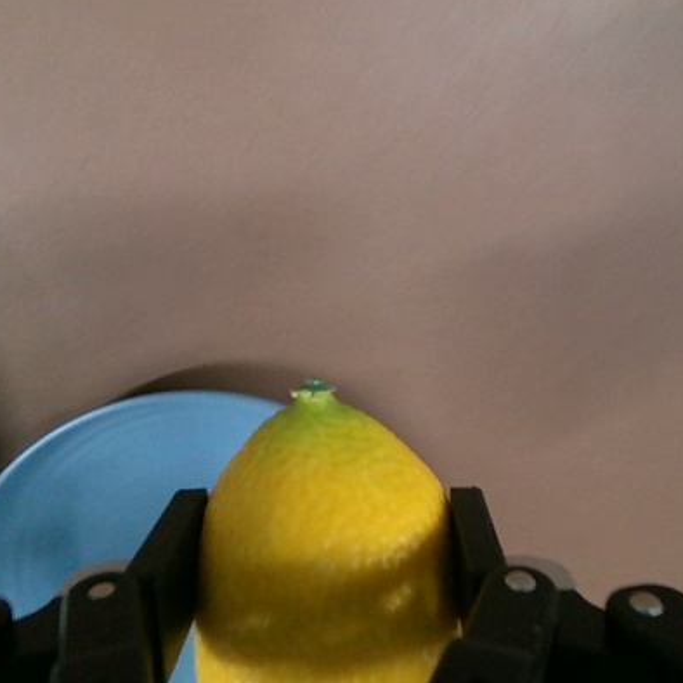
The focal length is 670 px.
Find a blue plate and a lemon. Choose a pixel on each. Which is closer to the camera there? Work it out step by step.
Blue plate: at (82, 496), depth ≈ 28.6 cm
Lemon: at (325, 545), depth ≈ 12.1 cm
Depths: 12.1 < 28.6
Closer: lemon
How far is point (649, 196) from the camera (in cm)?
29.4
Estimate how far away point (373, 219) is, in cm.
28.5
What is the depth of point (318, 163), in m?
0.279
